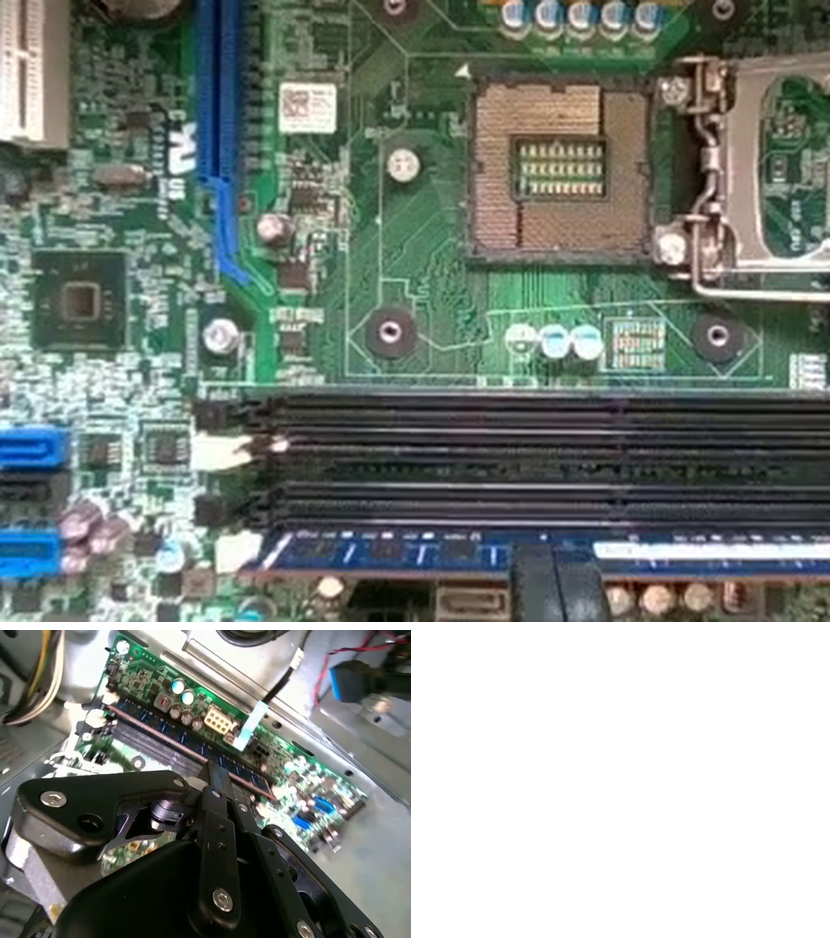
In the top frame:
What's the grasp width for the open CPU socket near x=559, y=170 in cm? Roughly is fine. Just the number.
4
Estimate the camera's range to the open CPU socket near x=559, y=170. In cm, please. Roughly is fine. Just the number.
21
Report the point-to-point distance between the open CPU socket near x=559, y=170 and the ram near x=726, y=553. In cm, please. Roughly is fine. Just the number.
9
